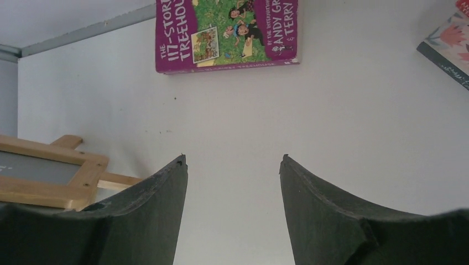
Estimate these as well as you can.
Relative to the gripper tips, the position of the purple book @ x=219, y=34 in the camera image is higher.
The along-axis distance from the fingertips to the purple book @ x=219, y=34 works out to 8 inches.
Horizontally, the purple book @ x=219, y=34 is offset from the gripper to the left.
